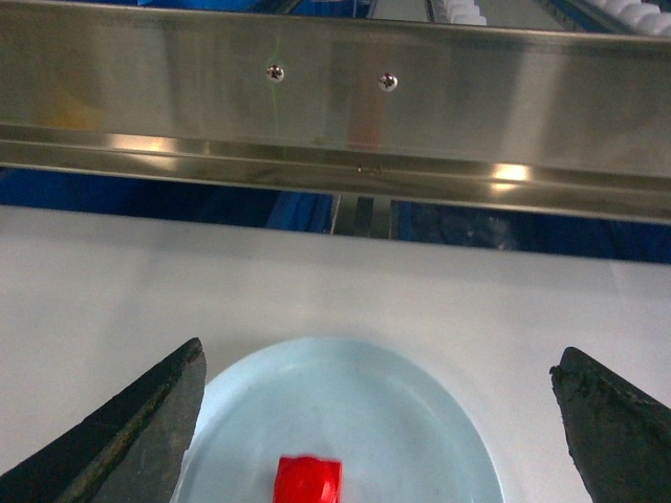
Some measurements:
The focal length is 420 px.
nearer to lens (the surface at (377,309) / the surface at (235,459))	The surface at (235,459)
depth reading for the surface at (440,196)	240 mm
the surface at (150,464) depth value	76 mm
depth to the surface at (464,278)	309 mm
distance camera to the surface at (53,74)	216 mm
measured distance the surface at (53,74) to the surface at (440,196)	217 mm
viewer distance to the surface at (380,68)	199 mm
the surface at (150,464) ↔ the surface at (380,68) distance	186 mm
